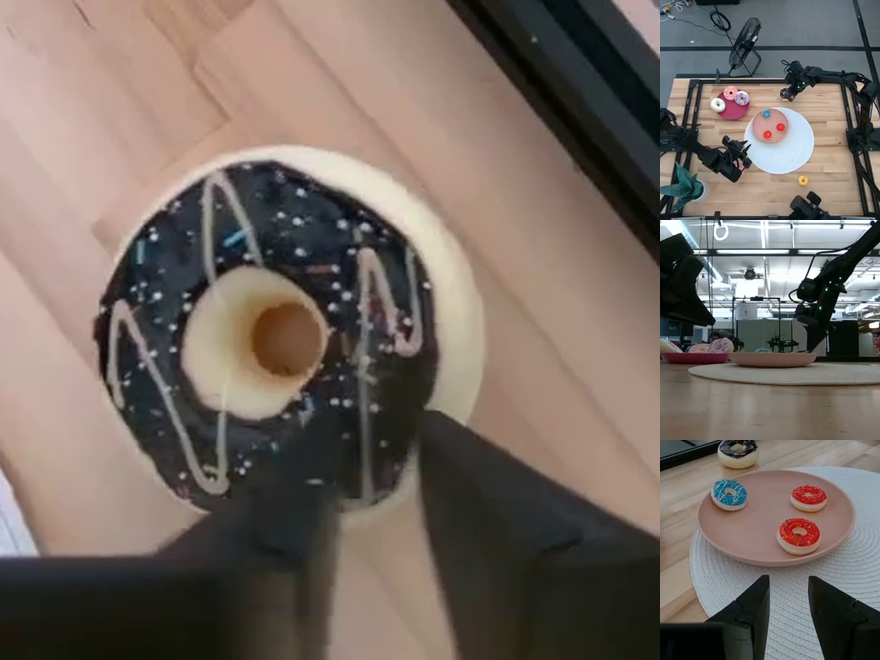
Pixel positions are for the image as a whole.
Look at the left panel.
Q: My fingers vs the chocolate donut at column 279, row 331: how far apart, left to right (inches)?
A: About 0.8 in to the left.
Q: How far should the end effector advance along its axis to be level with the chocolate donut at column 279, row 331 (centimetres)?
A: 1.8 cm or so.
